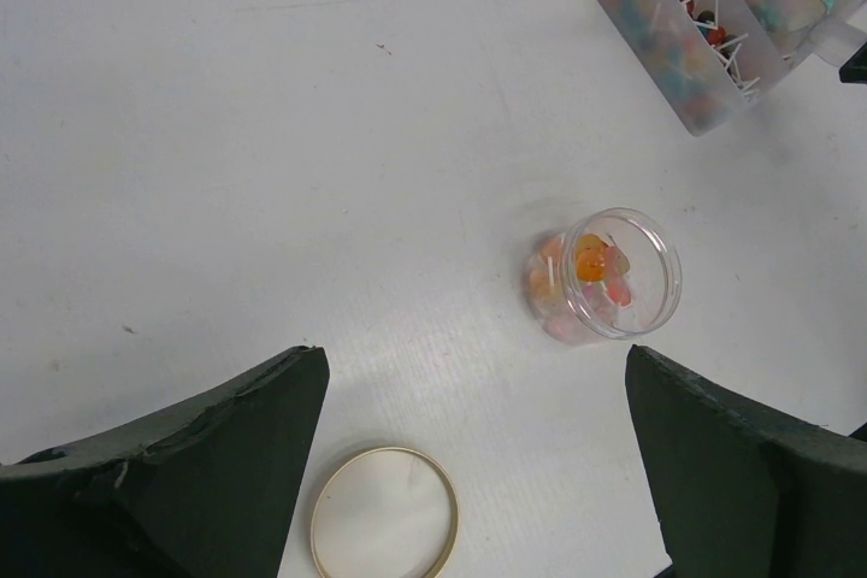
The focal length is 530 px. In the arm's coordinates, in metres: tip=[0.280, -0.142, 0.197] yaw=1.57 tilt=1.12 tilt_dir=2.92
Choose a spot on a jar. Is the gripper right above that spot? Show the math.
Jar: pixel (603, 267)
Where the gripper would land: (351, 379)
Error right in the picture ≈ 0.160 m
Error up in the picture ≈ 0.077 m
Picture right, in the arm's axes = (cos(yaw), sin(yaw)) = (cos(1.57), sin(1.57)) = (0.001, 1.000)
Picture up, in the arm's axes = (-sin(yaw), cos(yaw)) = (-1.000, 0.001)
Move = error right × picture right + error up × picture up = 0.160 × (0.001, 1.000) + 0.077 × (-1.000, 0.001) = (-0.077, 0.160) m
Goal = tip + move = (0.280, -0.142) + (-0.077, 0.160) = (0.203, 0.018) m
Distance to move = √((-0.077)² + 0.160²) = 0.178 m
Lined up (within 0.02 m)? 0.178 ≥ 0.02, so no
